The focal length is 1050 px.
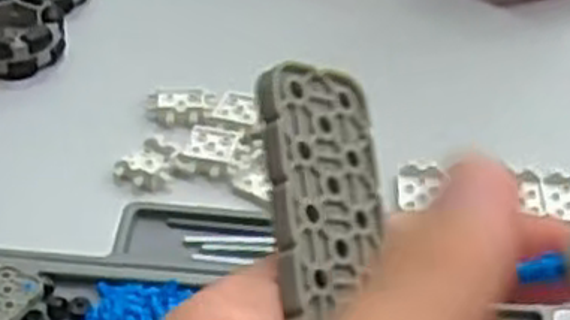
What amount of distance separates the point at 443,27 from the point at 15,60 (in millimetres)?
268

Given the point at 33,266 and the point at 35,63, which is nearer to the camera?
the point at 33,266

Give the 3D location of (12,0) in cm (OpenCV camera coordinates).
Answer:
(-15.9, -9.3, 62.2)

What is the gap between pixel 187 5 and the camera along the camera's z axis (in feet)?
2.198

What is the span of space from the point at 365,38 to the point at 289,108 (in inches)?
18.64

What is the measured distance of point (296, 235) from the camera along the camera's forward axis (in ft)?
0.634

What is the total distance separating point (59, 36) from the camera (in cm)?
60.6

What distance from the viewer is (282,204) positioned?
19.5 centimetres

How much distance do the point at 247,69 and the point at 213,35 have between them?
38 mm

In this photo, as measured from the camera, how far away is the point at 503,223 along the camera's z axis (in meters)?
0.175

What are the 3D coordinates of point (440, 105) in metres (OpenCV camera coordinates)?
(0.094, -0.033, 0.635)

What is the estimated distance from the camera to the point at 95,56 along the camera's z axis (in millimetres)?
626

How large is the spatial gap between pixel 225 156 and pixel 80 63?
0.418 ft

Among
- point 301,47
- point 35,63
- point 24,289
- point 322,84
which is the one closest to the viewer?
point 322,84

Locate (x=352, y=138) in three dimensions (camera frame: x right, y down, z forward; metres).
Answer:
(0.014, -0.004, 0.212)

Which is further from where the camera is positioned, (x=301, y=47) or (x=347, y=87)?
(x=301, y=47)

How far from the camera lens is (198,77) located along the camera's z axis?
0.628 meters

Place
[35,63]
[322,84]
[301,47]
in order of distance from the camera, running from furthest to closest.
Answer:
[301,47] → [35,63] → [322,84]

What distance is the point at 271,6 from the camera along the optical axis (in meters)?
0.681

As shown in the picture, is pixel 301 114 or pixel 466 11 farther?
pixel 466 11

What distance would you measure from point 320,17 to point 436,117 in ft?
0.344

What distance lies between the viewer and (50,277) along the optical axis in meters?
0.480
